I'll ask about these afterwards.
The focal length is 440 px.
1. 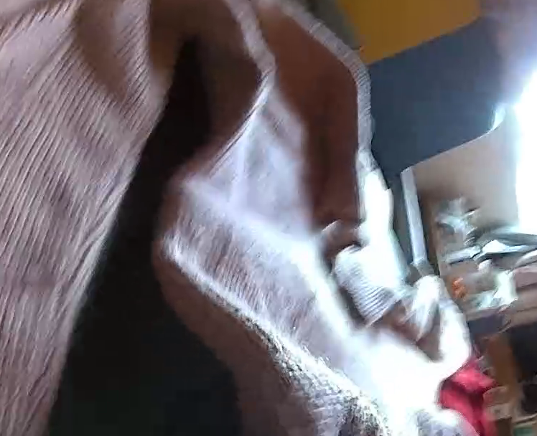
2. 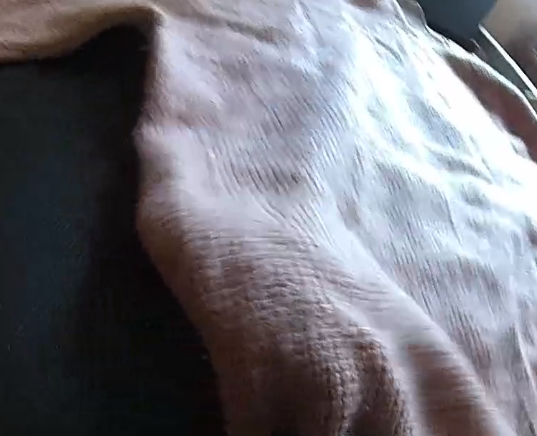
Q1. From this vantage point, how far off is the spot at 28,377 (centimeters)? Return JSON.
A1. {"value_cm": 11.7}

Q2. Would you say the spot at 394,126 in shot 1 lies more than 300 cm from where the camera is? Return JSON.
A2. {"value": false}

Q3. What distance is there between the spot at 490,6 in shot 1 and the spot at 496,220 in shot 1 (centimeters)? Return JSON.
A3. {"value_cm": 104.0}

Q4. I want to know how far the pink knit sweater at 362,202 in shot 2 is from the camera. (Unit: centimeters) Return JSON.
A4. {"value_cm": 21.5}

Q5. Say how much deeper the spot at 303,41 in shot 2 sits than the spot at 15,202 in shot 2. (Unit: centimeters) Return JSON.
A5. {"value_cm": 16.5}

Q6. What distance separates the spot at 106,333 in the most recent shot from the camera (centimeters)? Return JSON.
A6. {"value_cm": 13.7}

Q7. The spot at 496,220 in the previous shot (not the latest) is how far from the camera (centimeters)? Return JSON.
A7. {"value_cm": 173.8}

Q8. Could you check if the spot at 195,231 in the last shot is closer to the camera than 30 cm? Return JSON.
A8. {"value": true}

